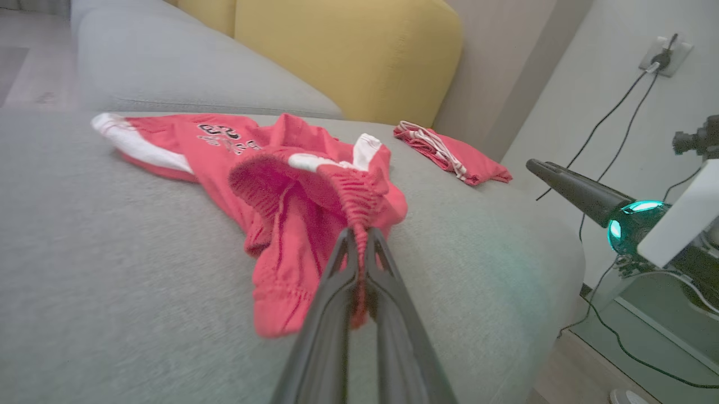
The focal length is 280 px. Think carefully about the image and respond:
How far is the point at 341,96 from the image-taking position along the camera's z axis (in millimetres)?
835

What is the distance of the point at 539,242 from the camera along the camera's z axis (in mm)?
380

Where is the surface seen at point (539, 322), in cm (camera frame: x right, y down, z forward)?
(17.4, 10.5, 25.9)

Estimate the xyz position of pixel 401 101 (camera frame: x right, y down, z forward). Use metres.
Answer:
(0.122, -0.327, 0.792)

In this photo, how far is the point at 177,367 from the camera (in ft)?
0.416

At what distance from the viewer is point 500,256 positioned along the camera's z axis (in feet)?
1.017

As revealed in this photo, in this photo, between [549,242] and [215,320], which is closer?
[215,320]

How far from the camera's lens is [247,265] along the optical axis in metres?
0.180

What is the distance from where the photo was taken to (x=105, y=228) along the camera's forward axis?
6.56 inches

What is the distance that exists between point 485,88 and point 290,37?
2.342 ft

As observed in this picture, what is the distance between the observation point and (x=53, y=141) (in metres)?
0.220

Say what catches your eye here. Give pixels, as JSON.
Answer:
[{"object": "wall socket", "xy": [666, 54]}, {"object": "red waistband", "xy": [360, 224]}]

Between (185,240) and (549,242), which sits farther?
(549,242)

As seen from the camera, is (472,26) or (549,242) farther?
(472,26)

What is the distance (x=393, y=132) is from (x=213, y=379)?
0.493 metres

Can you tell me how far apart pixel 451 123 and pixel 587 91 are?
42.7 centimetres

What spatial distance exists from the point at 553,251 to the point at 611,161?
2.299 feet

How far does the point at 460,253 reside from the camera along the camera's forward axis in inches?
11.08
